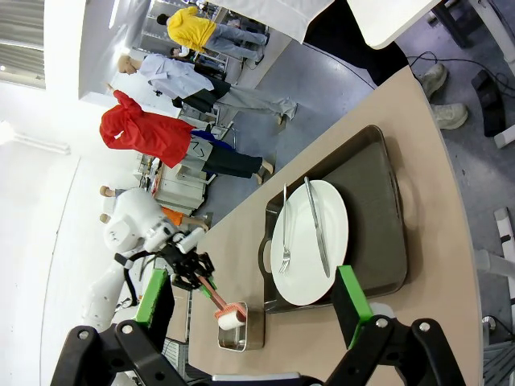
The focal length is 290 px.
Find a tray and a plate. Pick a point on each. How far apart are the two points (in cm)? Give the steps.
Tray: pixel (378, 202), depth ≈ 46.0 cm
Plate: pixel (310, 242), depth ≈ 58.5 cm
Offset across the image ≈ 12.7 cm
Depth offset = 58.5 - 46.0 = 12.5 cm
Straight-line distance = √(offset across the image² + depth offset²) = √(12.7² + 12.5²) = 17.8 cm
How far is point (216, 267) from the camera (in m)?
1.070
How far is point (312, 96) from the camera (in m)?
2.348
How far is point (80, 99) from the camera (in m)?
3.921
